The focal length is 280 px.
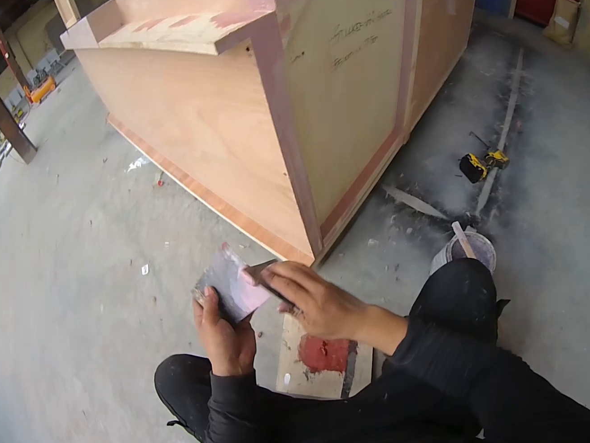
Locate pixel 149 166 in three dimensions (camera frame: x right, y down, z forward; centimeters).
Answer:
(-80.9, -28.4, 135.3)

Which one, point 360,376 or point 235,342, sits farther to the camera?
point 360,376

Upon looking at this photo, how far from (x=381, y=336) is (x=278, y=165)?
336mm

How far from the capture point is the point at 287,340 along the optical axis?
0.815 meters

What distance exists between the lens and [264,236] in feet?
3.024

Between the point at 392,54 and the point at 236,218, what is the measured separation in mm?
746

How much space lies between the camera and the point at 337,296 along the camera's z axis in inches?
14.88

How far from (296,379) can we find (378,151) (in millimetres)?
810

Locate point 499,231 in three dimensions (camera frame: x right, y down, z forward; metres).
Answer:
(0.774, 0.049, 0.853)

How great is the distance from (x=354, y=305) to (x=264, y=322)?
0.561 meters

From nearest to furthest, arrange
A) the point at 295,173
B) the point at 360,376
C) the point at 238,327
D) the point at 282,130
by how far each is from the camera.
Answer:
the point at 238,327
the point at 282,130
the point at 295,173
the point at 360,376

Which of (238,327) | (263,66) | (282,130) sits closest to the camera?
(263,66)

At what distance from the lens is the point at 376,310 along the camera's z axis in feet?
1.237

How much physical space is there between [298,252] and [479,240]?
55.8 centimetres

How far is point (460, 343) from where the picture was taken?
312mm

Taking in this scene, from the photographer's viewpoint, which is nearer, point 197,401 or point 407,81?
point 197,401

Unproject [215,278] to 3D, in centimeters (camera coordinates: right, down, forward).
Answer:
(-12.1, 8.6, 39.9)

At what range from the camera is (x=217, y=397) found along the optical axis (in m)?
0.328

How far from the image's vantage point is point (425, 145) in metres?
1.087

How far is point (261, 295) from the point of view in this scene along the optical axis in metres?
0.377

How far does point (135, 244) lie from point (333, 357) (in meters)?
0.973

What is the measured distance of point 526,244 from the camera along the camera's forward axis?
79.0 cm

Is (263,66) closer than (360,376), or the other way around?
(263,66)
